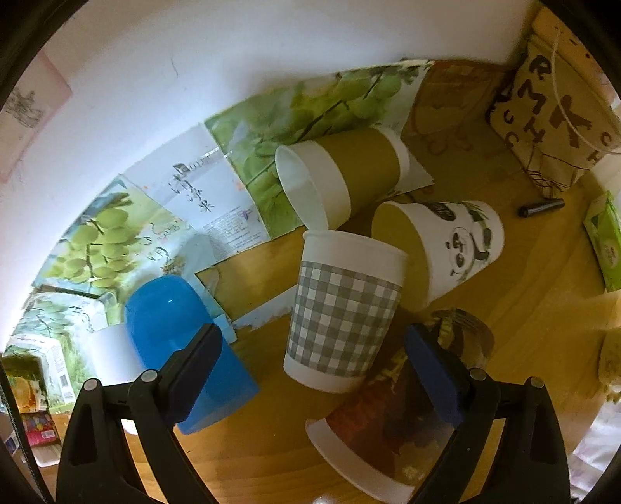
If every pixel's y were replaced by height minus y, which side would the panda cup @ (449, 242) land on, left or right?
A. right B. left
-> A. right
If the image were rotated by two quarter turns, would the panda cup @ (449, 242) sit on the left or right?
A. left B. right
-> A. left
